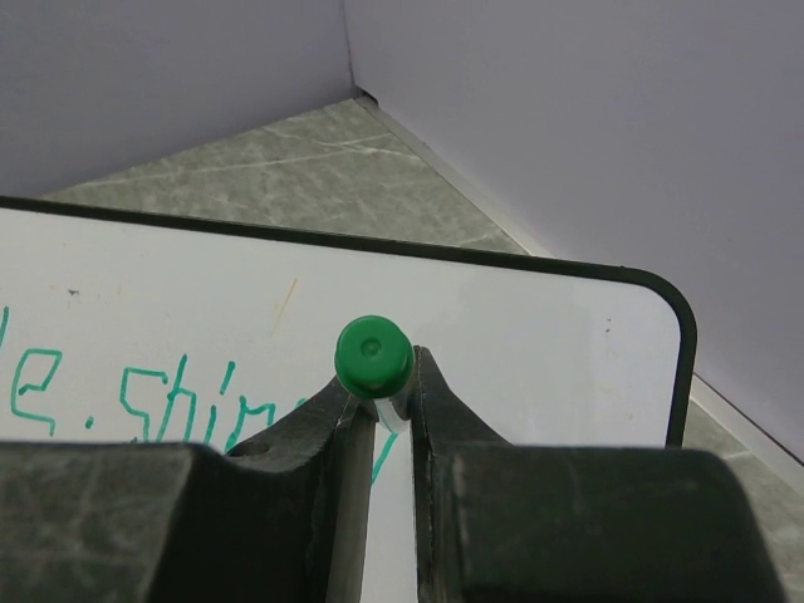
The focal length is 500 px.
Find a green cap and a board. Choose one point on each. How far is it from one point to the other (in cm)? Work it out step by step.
Green cap: at (372, 351), depth ≈ 9.6 cm
Board: at (152, 327), depth ≈ 22.3 cm
Gap across the image ≈ 11.0 cm
Depth gap = 22.3 - 9.6 = 12.7 cm
Total distance = √(gap across the image² + depth gap²) = √(11.0² + 12.7²) = 16.8 cm
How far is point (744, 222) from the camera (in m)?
0.32
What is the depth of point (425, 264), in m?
0.21
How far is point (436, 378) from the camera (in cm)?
11.9
